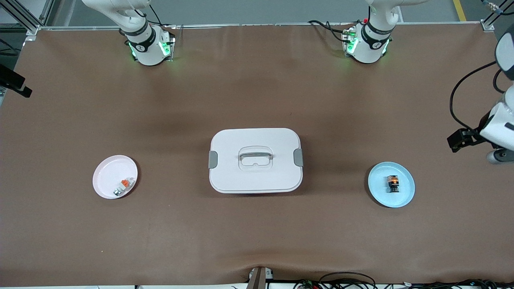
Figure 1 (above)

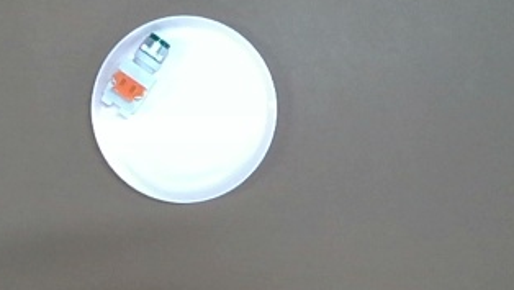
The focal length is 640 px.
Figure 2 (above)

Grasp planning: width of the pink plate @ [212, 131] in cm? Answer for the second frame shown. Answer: roughly 18.5 cm
